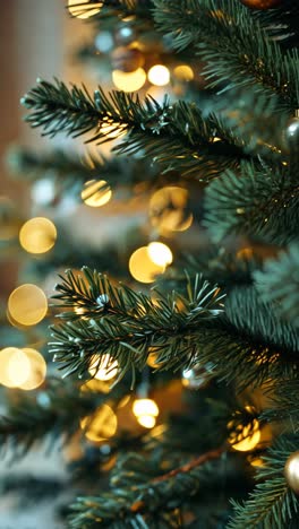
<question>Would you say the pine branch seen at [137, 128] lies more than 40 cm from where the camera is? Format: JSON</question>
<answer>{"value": true}</answer>
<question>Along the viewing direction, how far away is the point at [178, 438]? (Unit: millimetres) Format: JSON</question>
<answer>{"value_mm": 1049}</answer>
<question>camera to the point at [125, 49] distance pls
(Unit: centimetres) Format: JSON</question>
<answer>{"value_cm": 104.6}</answer>
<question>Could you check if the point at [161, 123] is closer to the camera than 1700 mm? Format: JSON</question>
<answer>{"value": true}</answer>
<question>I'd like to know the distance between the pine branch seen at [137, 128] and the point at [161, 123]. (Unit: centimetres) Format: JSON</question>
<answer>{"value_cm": 2.4}</answer>
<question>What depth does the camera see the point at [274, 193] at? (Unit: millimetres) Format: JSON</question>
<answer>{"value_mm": 689}</answer>
